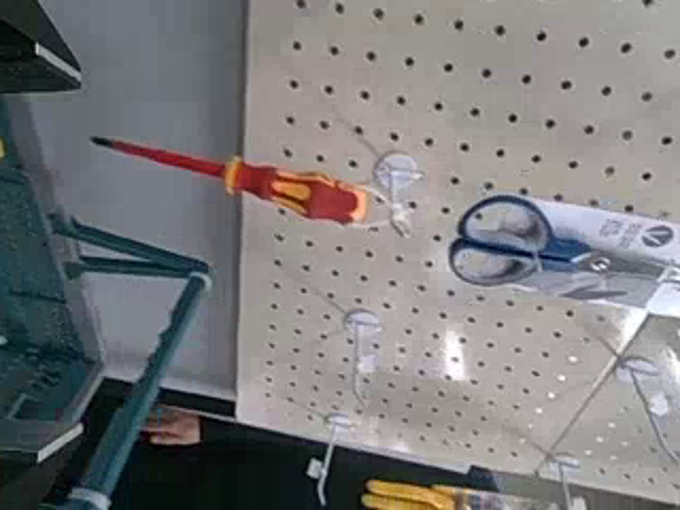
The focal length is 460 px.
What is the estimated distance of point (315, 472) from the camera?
53.9 cm

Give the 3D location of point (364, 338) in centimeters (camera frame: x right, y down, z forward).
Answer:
(2.5, 9.2, 50.7)

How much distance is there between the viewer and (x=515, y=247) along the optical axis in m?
0.33

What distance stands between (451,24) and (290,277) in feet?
0.87

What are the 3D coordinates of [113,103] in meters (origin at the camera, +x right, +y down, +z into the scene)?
(-0.211, -0.142, 0.414)

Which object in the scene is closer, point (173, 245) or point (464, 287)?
point (464, 287)

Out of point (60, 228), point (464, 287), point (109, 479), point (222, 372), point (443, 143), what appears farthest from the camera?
point (222, 372)

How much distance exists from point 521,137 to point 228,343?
406mm

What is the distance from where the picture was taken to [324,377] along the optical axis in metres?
0.55

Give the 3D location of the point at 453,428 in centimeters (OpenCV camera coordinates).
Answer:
(13.8, 21.4, 57.5)

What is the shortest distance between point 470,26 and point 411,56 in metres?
0.04

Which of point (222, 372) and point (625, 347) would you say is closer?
point (625, 347)

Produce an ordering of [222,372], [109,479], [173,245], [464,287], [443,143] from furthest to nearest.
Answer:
[222,372] > [173,245] > [464,287] > [443,143] > [109,479]

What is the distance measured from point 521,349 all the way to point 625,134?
231mm

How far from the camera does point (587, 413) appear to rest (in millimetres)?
539

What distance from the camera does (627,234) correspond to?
0.32m

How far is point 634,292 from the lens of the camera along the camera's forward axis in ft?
1.13

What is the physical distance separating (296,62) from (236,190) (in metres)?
0.12

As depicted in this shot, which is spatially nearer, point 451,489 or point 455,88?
point 455,88

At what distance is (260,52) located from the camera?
0.36m

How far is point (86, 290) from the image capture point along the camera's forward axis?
0.37m

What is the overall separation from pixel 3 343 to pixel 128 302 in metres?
0.16

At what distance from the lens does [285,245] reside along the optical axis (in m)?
0.45
